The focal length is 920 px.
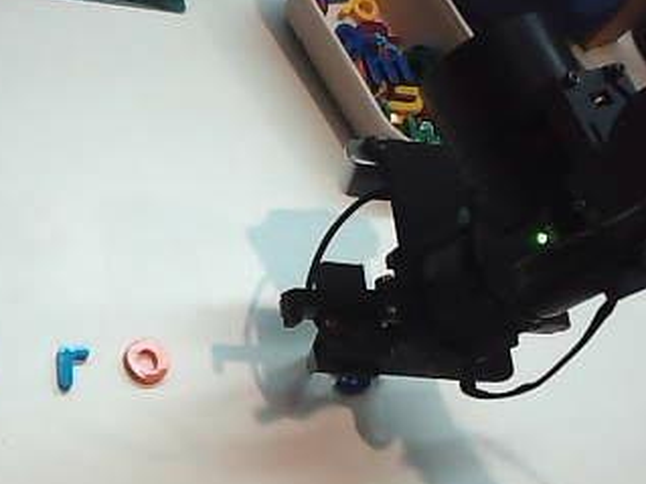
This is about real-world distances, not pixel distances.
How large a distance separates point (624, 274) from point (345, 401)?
21.2cm

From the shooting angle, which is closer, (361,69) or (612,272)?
(612,272)

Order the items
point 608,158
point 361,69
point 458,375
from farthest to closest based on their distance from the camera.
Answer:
point 361,69 → point 458,375 → point 608,158

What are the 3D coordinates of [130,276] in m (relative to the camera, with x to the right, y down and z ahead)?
(-0.109, 0.019, 0.515)

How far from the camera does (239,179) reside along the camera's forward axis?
593 mm

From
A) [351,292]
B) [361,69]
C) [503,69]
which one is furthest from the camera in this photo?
[361,69]

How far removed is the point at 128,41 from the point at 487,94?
1.016 feet

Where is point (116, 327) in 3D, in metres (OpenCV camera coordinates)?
(-0.113, 0.046, 0.493)

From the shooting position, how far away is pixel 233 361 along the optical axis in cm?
51.7

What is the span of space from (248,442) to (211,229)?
0.138 meters

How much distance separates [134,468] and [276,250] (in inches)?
7.00

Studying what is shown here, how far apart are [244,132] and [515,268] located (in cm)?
27.6

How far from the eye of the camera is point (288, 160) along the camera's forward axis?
24.48 inches

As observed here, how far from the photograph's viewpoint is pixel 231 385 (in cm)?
50.7

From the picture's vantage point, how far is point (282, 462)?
49.6 cm

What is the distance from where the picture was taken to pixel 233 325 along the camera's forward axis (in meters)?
0.530

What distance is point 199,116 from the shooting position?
1.987 feet

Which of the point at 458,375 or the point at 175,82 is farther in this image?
the point at 175,82

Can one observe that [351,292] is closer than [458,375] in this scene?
Yes

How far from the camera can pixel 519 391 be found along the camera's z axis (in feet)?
1.801

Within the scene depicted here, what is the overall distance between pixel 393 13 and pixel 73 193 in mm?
308

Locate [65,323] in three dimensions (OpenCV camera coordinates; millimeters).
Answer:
(-137, 43, 480)

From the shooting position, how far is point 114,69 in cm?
59.3
